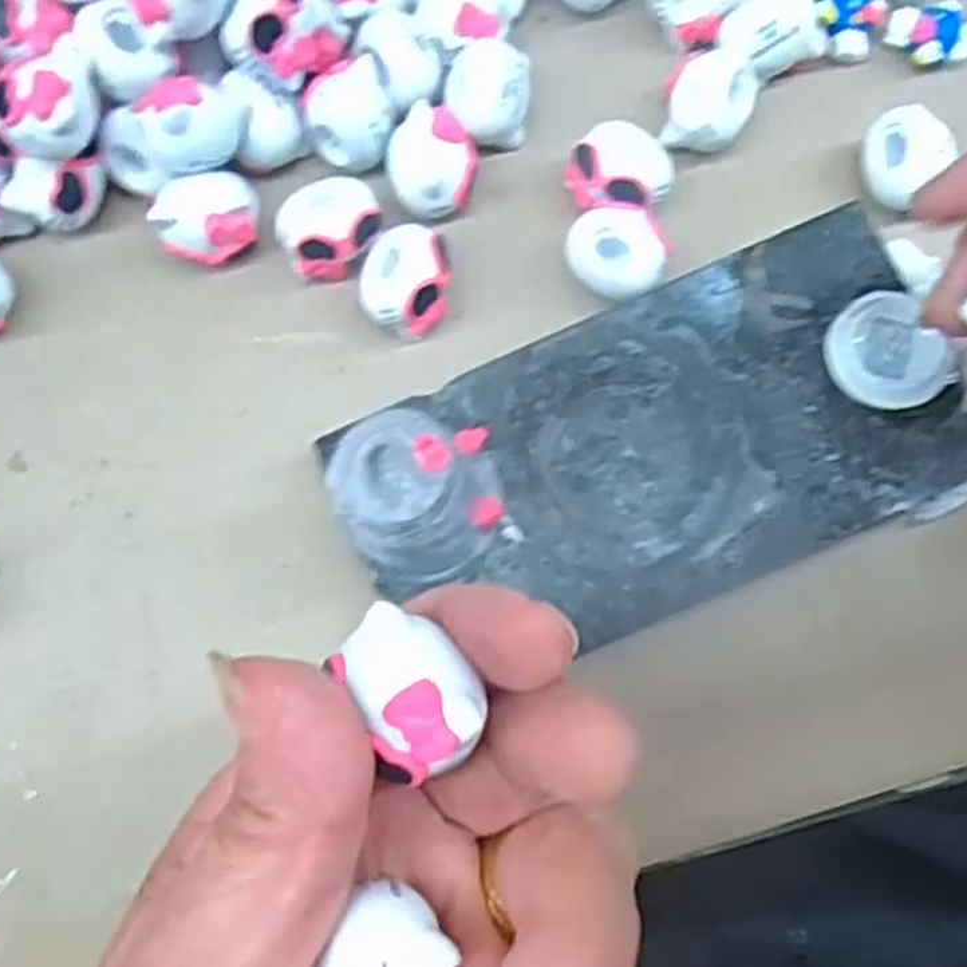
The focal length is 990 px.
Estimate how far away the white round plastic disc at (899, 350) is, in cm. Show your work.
Edges: (822, 351), (955, 351)
Real size ≈ 3.1 cm
Size in pixels = 955 − 822 = 133 px
Distance from the camera = focal length × real size / size in pixels = 990 × 3.1 / 133 = 23.1 cm
